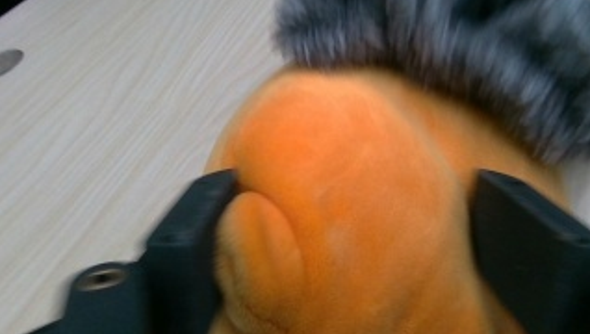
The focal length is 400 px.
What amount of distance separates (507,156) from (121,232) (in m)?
0.199

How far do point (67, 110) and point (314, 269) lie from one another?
302 mm

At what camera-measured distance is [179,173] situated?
0.801ft

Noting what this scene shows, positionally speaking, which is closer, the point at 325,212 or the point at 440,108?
the point at 325,212

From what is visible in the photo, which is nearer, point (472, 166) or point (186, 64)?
point (472, 166)

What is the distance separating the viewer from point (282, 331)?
0.241ft

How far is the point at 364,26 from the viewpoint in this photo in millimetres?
108

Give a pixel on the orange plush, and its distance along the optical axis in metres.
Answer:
[362,234], 0.075 metres

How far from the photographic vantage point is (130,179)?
0.819 feet

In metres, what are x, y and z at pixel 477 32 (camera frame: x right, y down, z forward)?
(0.048, -0.035, 0.102)

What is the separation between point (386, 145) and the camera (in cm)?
8.2

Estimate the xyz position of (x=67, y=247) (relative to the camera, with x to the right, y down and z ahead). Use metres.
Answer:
(-0.124, 0.044, 0.225)

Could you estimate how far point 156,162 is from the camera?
25.5 centimetres

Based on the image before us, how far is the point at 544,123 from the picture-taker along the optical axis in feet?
0.328

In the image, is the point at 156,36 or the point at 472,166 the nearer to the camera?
the point at 472,166

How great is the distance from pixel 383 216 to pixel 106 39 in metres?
0.372

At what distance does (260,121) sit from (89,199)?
19.4 centimetres

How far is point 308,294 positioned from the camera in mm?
73
